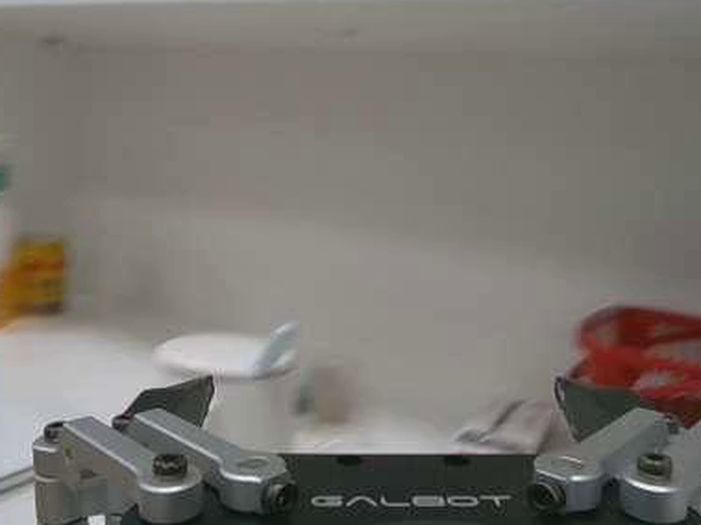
Q: the depth at point [82, 195]? Report lengths in meters. No need to be exact. Digits only.
A: 0.89
Q: closer one? point [172, 169] / point [417, 174]
A: point [417, 174]
Q: If I'm looking through this camera, how far away is point [326, 121]? Report lengths in meters. No need to be exact. Digits only.
A: 0.72
Q: Which of these is closer to the viewer: point [239, 280] or point [415, 134]?
A: point [415, 134]
